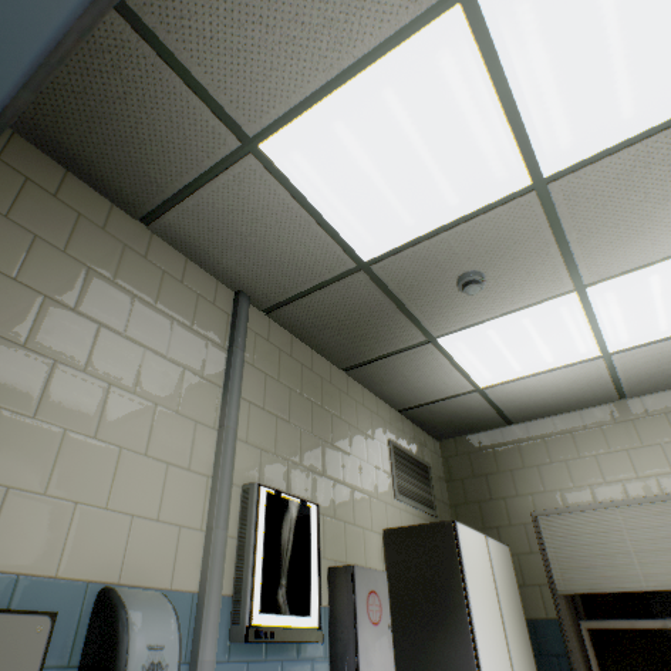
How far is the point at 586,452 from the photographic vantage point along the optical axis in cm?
439

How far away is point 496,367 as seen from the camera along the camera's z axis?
3832 millimetres

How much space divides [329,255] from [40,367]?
1.58 m

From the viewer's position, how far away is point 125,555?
1749 mm

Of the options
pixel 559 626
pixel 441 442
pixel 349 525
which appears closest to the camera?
pixel 349 525

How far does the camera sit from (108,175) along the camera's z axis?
6.99 feet

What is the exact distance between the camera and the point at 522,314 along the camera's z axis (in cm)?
322

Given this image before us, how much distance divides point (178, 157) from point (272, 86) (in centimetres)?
57

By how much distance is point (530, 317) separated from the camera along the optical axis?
128 inches

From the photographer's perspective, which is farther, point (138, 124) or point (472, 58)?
point (138, 124)

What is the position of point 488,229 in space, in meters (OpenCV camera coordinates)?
(0.82, -0.58, 2.54)

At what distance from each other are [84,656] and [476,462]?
4.11 metres

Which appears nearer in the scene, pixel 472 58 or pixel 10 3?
pixel 10 3

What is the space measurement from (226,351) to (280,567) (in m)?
1.19

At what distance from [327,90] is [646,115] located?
1.37 meters

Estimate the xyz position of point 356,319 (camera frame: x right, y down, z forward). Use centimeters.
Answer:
(13, -12, 320)

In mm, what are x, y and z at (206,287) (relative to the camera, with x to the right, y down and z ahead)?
(-782, -290, 2689)

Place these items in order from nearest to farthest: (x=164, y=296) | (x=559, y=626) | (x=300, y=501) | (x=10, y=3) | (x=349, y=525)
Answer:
(x=10, y=3) < (x=164, y=296) < (x=300, y=501) < (x=349, y=525) < (x=559, y=626)

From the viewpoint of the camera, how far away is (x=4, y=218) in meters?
1.76

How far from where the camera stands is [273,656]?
2.22 metres

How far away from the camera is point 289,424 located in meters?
2.94

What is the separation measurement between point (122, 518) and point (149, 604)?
1.14 ft
